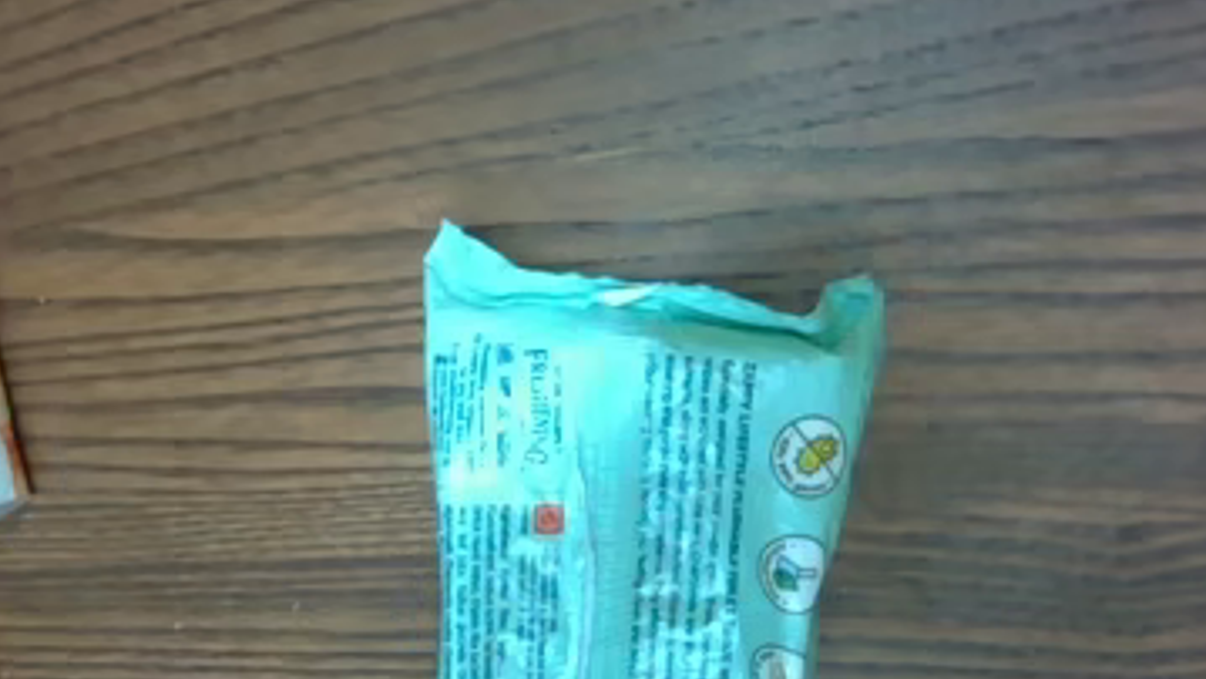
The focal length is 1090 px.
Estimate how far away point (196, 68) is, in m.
0.218
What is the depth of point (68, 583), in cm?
24.0
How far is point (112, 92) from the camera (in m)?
0.223
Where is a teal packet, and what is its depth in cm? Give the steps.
Pixel: (650, 408)
Edge pixels: (446, 584), (814, 616)
Size in pixels = √((814 − 446)² + (616 − 584)²) = 369 px
Physical size ≈ 6.4 cm
Distance from the camera = focal length × physical size / size in pixels = 1090 × 6.4 / 369 = 18.9 cm
